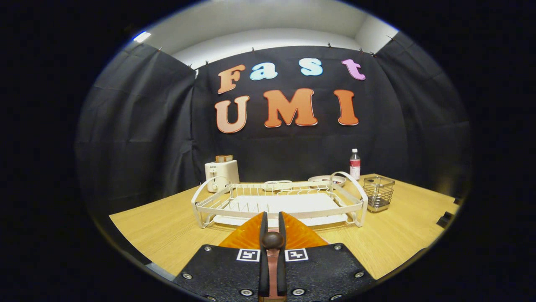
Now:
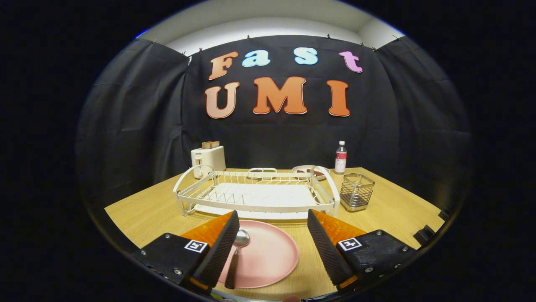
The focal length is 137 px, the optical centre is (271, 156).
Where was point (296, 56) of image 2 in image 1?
[302, 67]
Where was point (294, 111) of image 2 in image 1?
[305, 123]
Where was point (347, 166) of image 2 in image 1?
[361, 173]
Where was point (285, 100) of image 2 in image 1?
[295, 112]
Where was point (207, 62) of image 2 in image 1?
[215, 76]
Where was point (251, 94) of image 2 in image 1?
[262, 107]
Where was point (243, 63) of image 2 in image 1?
[251, 77]
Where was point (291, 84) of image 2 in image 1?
[300, 96]
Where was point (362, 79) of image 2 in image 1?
[366, 86]
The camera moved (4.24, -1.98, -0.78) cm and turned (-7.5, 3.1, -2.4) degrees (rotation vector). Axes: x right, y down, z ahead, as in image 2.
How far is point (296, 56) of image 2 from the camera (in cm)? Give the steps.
In image 1: (302, 67)
Lens distortion: too large to triangulate
Depth by eye ≈ 72.7 cm
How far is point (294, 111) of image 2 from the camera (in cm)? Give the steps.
In image 1: (305, 123)
Lens distortion: too large to triangulate
Depth by eye ≈ 82.3 cm
